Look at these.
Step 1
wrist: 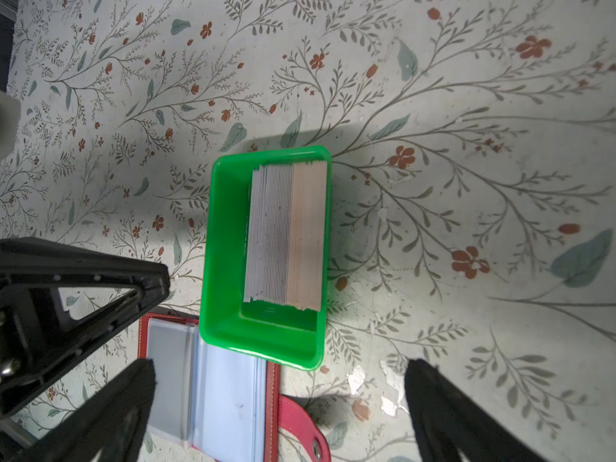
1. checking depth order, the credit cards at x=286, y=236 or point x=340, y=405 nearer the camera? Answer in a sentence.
The credit cards at x=286, y=236 are in front.
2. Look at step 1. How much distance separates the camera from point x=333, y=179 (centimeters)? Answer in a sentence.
It's 20.4 centimetres away.
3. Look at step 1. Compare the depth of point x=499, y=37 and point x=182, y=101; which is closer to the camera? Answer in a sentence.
Point x=499, y=37 is closer to the camera.
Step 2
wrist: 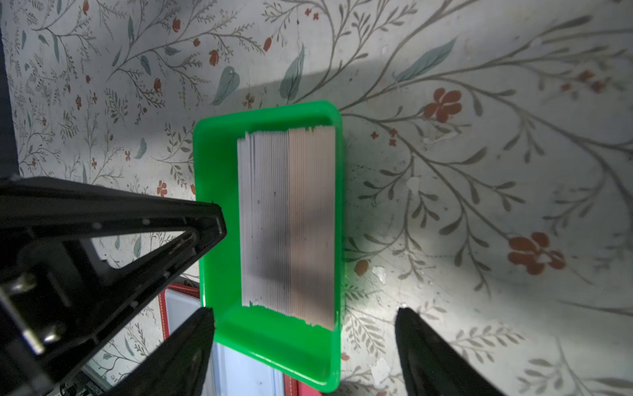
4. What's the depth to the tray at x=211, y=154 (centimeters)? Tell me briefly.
Somewhere near 14.1 centimetres.
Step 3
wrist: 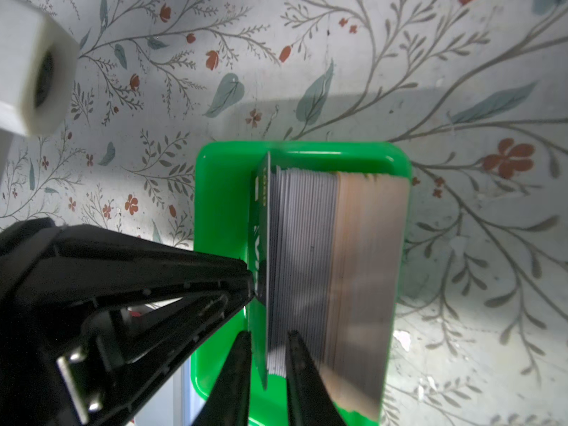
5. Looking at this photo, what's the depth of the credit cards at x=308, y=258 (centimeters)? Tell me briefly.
Approximately 9.5 centimetres.
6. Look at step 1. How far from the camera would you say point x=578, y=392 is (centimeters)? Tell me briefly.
15.1 centimetres from the camera.
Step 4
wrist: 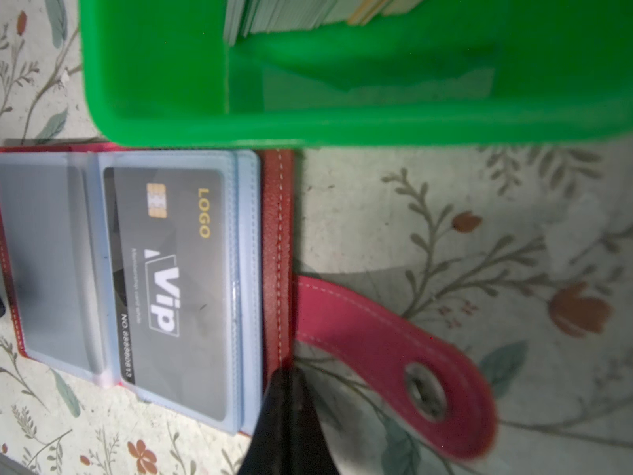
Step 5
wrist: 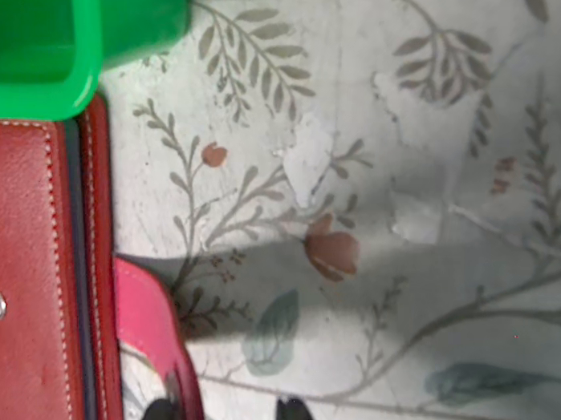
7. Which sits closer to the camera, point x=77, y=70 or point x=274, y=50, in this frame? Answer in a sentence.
The nearer one is point x=77, y=70.
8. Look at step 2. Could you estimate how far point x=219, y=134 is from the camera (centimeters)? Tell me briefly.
Approximately 13.7 centimetres.
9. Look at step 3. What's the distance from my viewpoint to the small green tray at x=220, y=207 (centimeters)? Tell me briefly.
Roughly 12.9 centimetres.
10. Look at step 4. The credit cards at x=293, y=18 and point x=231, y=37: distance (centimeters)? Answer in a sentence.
My estimate is 1.9 centimetres.
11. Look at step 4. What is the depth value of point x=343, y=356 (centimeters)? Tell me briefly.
8.9 centimetres from the camera.
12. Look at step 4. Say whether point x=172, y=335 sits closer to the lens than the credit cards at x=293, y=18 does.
no
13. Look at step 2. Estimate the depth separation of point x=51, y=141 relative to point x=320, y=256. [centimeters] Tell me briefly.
By about 24.7 centimetres.
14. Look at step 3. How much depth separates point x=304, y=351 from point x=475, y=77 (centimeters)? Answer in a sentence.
Point x=475, y=77 sits 2.8 centimetres further back.
